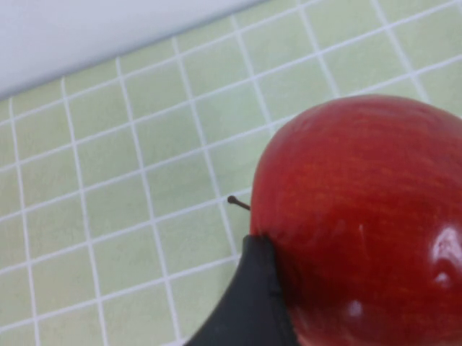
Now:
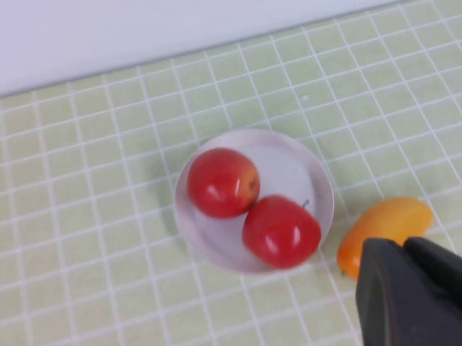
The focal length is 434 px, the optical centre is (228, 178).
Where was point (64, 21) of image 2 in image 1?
out of view
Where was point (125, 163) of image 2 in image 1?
[145, 229]
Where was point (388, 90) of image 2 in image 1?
out of view
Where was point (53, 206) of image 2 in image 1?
[28, 312]
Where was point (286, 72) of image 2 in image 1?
[452, 21]
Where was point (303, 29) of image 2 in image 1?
out of view
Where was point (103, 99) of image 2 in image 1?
[107, 107]
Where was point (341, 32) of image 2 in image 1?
out of view
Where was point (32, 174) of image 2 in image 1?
out of view
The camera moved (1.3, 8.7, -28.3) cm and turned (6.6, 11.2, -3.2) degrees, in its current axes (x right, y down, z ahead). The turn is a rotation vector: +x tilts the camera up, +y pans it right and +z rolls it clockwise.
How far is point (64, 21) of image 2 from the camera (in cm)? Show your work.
Same point in image 1: out of view, so can't triangulate
Depth by eye ≈ 55.7 cm
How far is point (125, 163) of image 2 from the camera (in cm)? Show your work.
Same point in image 1: (145, 229)
Lens distortion: small
Without the rotation = (145, 229) rotated by (-6.6, -11.2, 3.2) degrees = (45, 278)
Disparity in y = 278 − 163 = 115 px
Pixels from centre = 278 − 178 = 100 px
Depth = (focal length × move down − pixels from centre × move ahead) ÷ disparity = (434 × 8.7 − 100 × (-28.3)) ÷ 115 = (3775.8 − (-2830)) ÷ 115 = 6605.8 ÷ 115 = 57.4 cm
